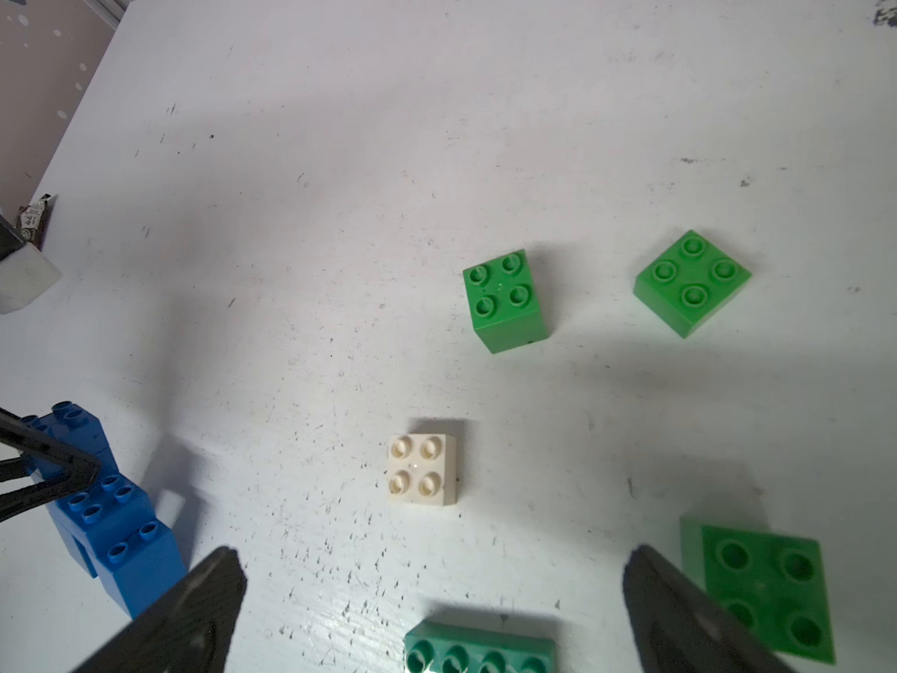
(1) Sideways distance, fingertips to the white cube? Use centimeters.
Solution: Just about 0.7 centimetres to the left.
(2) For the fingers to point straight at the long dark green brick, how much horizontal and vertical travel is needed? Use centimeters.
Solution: Just 1.9 centimetres to the right and 9.6 centimetres down.
